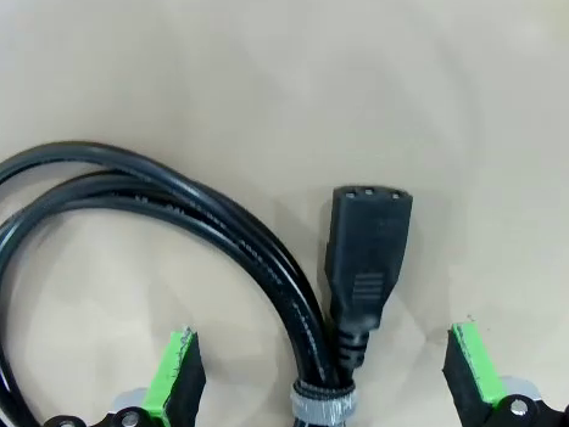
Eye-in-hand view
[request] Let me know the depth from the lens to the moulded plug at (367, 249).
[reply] 12.3cm
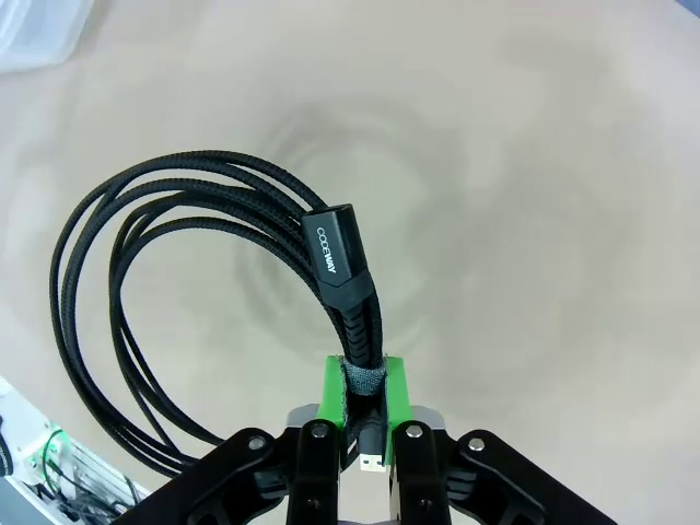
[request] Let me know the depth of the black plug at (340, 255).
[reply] 11.8cm
